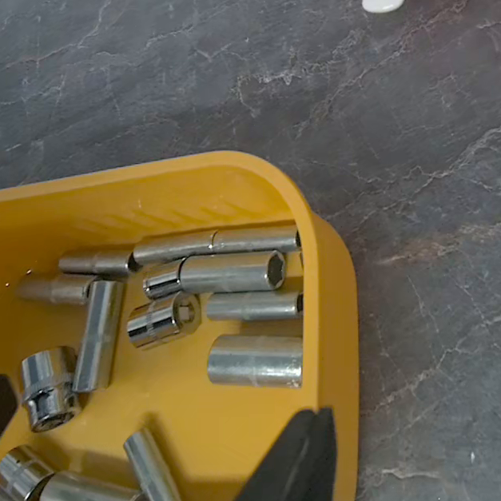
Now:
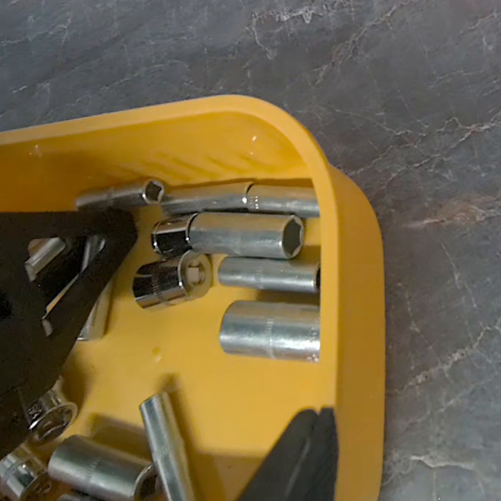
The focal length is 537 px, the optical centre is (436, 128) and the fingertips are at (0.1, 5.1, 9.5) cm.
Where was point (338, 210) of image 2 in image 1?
[318, 248]
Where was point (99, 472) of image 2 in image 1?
out of view
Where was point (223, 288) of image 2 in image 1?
[211, 323]
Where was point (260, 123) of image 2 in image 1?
[248, 174]
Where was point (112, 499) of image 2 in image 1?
out of view
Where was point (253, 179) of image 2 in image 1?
[240, 224]
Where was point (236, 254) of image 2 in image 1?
[224, 290]
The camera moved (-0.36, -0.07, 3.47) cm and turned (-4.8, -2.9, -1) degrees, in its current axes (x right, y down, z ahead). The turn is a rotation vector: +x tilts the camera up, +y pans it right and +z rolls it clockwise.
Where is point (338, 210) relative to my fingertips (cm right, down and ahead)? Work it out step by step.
Same point in image 1: (318, 248)
Lens distortion: small, but non-square pixels can throw off triangulation
Estimated depth ≈ 15.9 cm
Right of the camera = (x − centre x) × depth ÷ focal length = (338 − 436) × 15.9 ÷ 537 = -2.9 cm
Down from the camera = (y − centre y) × depth ÷ focal length = (210 − 128) × 15.9 ÷ 537 = 2.4 cm
From the fingertips = (right, down, depth) − fingertips = (-2.9, 2.4, 15.9) − (0.1, 5.1, 9.5) = (-3.0, -2.7, 6.4) cm
Between the fingers? no
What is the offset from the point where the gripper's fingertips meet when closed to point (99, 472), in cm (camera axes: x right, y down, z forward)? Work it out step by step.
Same point in image 1: out of view, so can't triangulate
Estimated depth ≈ 21.5 cm
Right of the camera ≈ -13.5 cm
Down from the camera ≈ 12.9 cm
From the fingertips = (right, down, depth) − fingertips = (-13.5, 12.9, 21.5) − (0.1, 5.1, 9.5) = (-13.6, 7.8, 12.0) cm
Between the fingers? no
